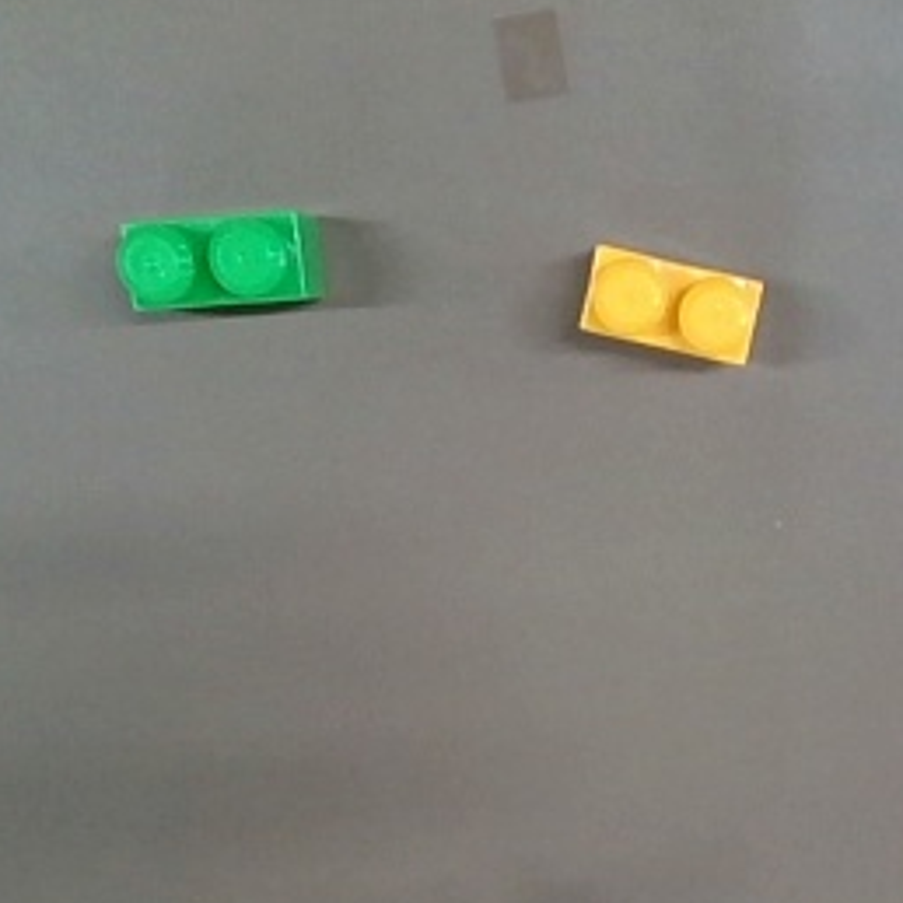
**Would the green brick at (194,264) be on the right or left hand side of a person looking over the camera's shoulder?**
Left.

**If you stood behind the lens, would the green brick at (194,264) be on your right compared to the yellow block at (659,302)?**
No.

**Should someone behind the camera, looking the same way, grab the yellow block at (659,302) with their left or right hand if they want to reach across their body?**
Left.

